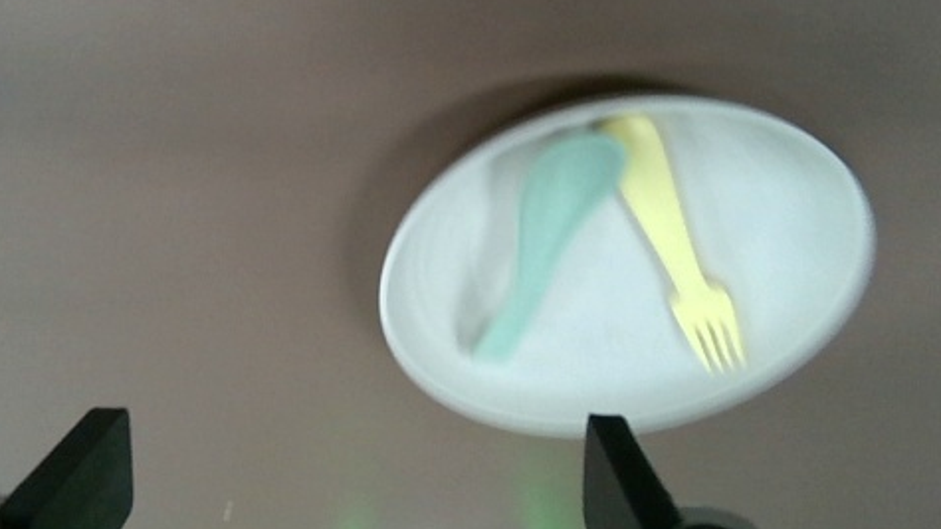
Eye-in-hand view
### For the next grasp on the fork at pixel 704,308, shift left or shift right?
right

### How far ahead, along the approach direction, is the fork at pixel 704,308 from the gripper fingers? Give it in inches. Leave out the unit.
7.3

